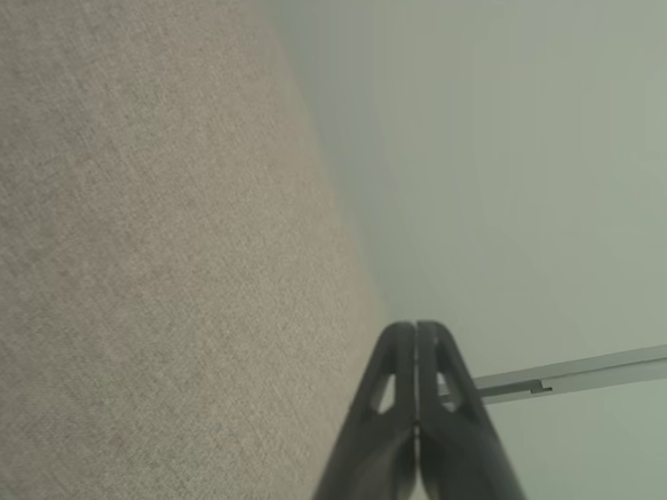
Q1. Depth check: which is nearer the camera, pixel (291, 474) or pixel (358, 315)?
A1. pixel (291, 474)

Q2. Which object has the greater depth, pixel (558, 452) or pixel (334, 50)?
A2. pixel (558, 452)

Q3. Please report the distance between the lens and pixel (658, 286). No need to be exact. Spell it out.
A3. seventy-nine centimetres

